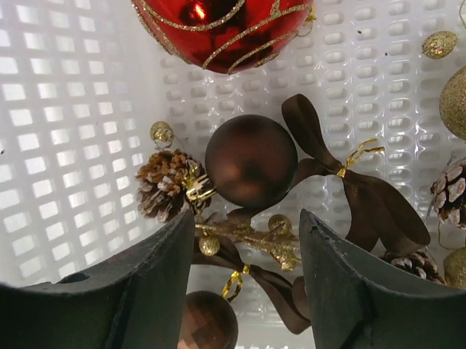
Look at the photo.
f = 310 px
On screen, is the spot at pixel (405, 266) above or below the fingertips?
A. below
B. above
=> A.
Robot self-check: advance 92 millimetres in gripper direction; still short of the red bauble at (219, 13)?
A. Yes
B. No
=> B.
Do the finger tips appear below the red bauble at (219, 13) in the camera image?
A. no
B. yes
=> B.
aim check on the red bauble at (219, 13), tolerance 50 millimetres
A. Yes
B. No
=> B.
